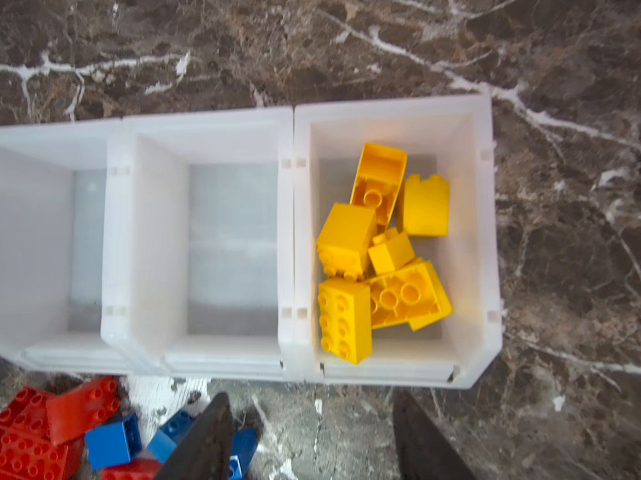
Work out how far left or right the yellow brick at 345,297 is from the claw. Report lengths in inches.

right: 0.9 inches

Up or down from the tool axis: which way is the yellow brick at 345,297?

down

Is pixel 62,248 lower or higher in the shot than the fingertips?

higher

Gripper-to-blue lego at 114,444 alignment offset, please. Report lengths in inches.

left: 6.7 inches / down: 7.2 inches

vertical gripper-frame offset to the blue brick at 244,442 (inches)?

down: 6.5 inches

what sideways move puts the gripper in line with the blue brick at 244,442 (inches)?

left: 2.1 inches

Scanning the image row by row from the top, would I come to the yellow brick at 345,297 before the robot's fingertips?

yes

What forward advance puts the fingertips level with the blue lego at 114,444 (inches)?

3.8 inches

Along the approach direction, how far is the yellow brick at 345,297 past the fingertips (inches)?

4.0 inches

